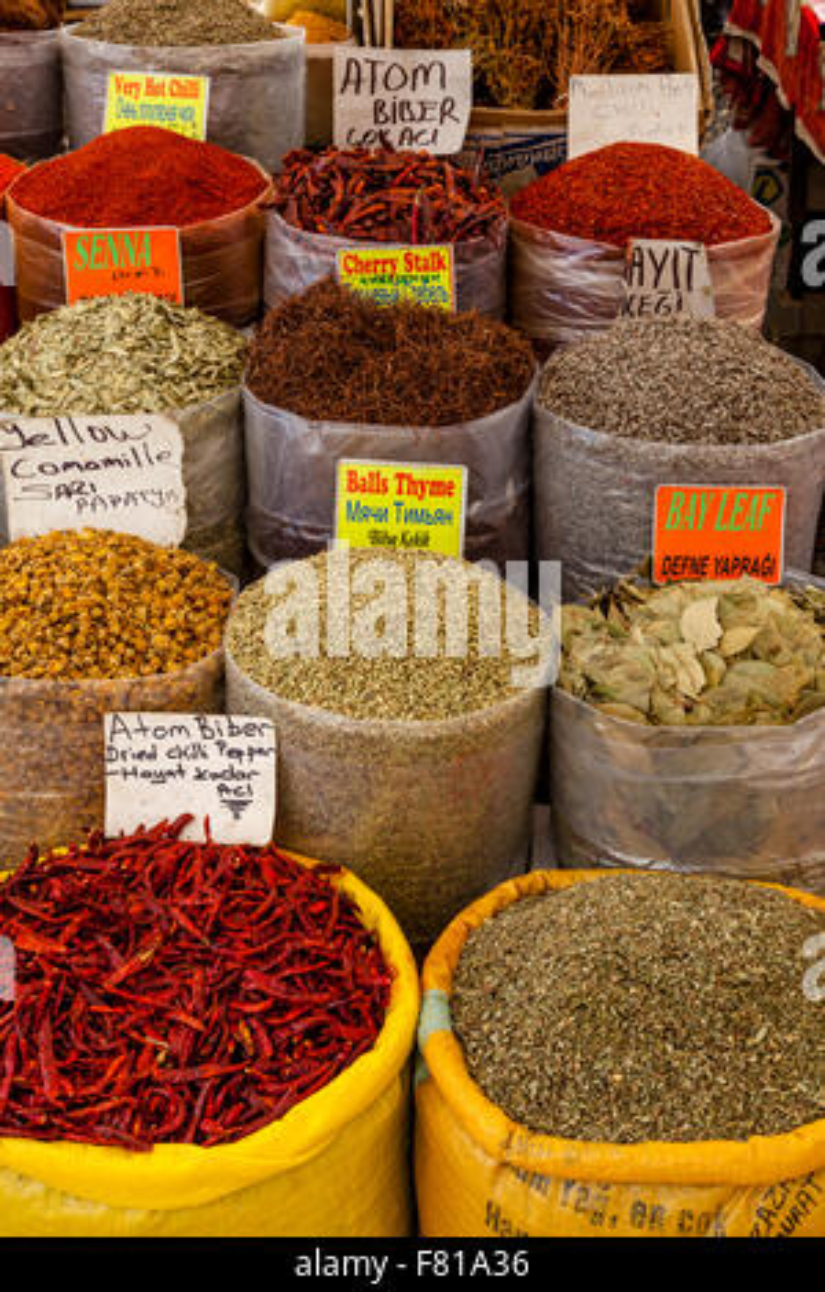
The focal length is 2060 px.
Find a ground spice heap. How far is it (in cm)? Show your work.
Pixel: (397, 639)
Opposite edges: (229, 622), (545, 655)
Size in the image = √((545 − 229)² + (655 − 622)²) = 318 px
Actual size ≈ 39.0 cm
Depth = focal length × actual size / size in the image = 2060 × 39.0 / 318 = 252.6 cm
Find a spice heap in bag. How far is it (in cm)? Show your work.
Pixel: (386, 361)
Opposite edges: (251, 350), (532, 372)
Size in the image = √((532 − 251)² + (372 − 350)²) = 282 px
Actual size ≈ 39.0 cm
Depth = focal length × actual size / size in the image = 2060 × 39.0 / 282 = 284.9 cm
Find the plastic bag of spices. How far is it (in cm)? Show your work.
Pixel: (323, 443)
Opposite edges: (248, 476), (529, 476)
Size in the image = 529 − 248 = 281 px
Actual size ≈ 39.3 cm
Depth = focal length × actual size / size in the image = 2060 × 39.3 / 281 = 288.1 cm
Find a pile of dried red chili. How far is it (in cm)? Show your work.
Pixel: (639, 199)
Opposite edges: (518, 193), (765, 213)
Size in the image = √((765 − 518)² + (213 − 193)²) = 248 px
Actual size ≈ 39.7 cm
Depth = focal length × actual size / size in the image = 2060 × 39.7 / 248 = 329.8 cm
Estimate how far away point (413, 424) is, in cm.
279.2
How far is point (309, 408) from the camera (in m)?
2.817
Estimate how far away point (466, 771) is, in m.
2.502
